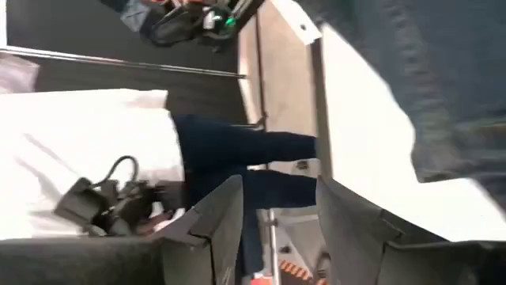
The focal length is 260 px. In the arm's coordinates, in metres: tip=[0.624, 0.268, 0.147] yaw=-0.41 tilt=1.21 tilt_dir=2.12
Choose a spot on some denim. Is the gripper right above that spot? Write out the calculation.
Denim: at (429, 42)
Spot straight below the gripper: (448, 190)
Offset right in the picture ≈ 0.019 m, ignoring height (the point only appears left of the landing spot because of the viewpoint)
Offset up in the picture ≈ 0.084 m
Picture right, in the arm's axes = (cos(yaw), sin(yaw)) = (cos(-0.41), sin(-0.41)) = (0.917, -0.399)
Picture up, in the arm's axes = (-sin(yaw), cos(yaw)) = (0.399, 0.917)
Move = offset right × picture right + offset up × picture up = 0.019 × (0.917, -0.399) + 0.084 × (0.399, 0.917) = (0.051, 0.069) m
Goal = tip + move = (0.624, 0.268) + (0.051, 0.069) = (0.675, 0.337) m
Distance to move = √(0.051² + 0.069²) = 0.086 m
Lined up (within 0.02 m)? 0.086 ≥ 0.02, so no
